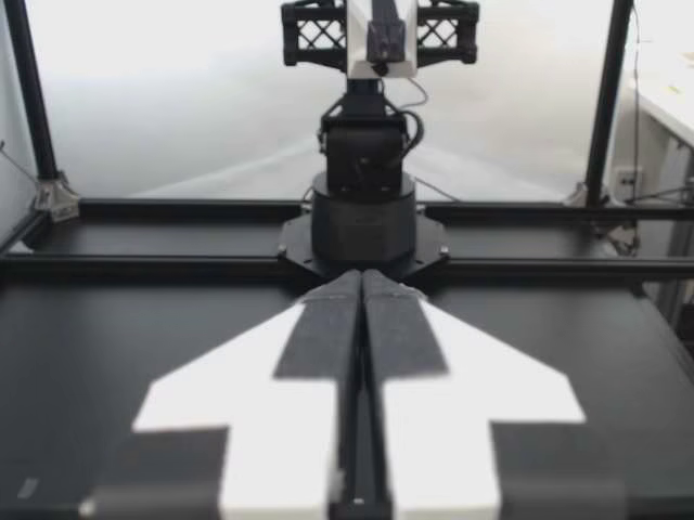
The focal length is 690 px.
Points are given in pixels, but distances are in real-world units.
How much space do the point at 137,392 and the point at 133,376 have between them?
2.4cm

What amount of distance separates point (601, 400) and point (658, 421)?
4.9cm

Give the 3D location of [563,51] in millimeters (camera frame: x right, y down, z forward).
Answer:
(261, -275, 926)

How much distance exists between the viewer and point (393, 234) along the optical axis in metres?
0.74

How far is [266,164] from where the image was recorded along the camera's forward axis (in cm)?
101.9

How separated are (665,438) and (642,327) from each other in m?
0.17

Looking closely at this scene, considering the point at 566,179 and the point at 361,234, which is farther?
the point at 566,179

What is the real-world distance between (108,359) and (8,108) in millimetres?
418

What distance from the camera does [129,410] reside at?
0.59 meters

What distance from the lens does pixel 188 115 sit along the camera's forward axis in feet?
3.21

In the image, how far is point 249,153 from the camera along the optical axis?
1010mm

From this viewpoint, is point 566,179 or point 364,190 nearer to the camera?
point 364,190

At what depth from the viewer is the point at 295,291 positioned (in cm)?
76.0

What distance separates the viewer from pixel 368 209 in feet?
2.35

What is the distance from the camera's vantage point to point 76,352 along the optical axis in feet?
2.17

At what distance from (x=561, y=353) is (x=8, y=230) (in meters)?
0.69

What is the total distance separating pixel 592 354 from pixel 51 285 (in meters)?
0.58

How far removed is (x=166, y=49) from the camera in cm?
93.4

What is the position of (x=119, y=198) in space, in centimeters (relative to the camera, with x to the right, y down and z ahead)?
(-34.1, -7.9, 94.8)

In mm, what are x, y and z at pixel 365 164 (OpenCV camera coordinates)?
(-3, -92, 693)

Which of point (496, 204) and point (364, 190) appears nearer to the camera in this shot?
point (364, 190)
